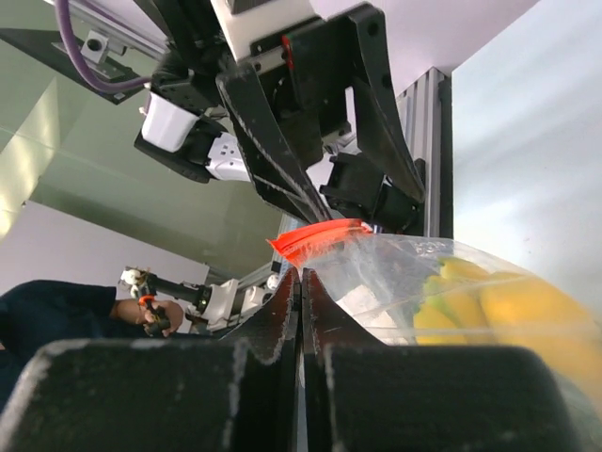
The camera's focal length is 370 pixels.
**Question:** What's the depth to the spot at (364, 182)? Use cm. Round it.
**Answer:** 51cm from the camera.

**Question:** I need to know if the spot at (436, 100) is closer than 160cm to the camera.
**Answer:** Yes.

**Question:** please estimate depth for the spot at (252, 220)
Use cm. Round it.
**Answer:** The camera is 199cm from the spot at (252, 220).

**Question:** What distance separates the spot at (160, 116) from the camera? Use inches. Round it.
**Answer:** 17in, roughly.

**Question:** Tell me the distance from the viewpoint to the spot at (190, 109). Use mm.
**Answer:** It's roughly 362mm from the lens.

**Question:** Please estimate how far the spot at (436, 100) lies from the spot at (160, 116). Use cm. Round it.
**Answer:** Approximately 48cm.

